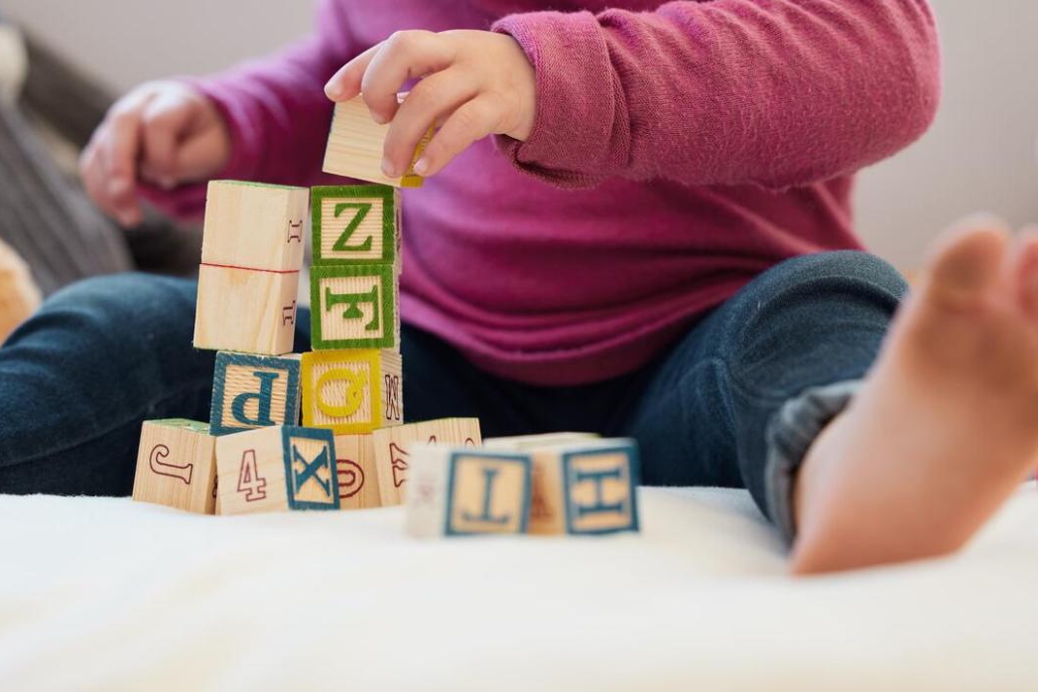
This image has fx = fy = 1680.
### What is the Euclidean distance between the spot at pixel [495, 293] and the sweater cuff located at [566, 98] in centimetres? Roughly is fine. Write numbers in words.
Nineteen centimetres.

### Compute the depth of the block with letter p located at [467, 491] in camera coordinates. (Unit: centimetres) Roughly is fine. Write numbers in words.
Fifty-six centimetres.

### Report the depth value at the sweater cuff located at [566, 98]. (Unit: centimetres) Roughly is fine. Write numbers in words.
Sixty-two centimetres.

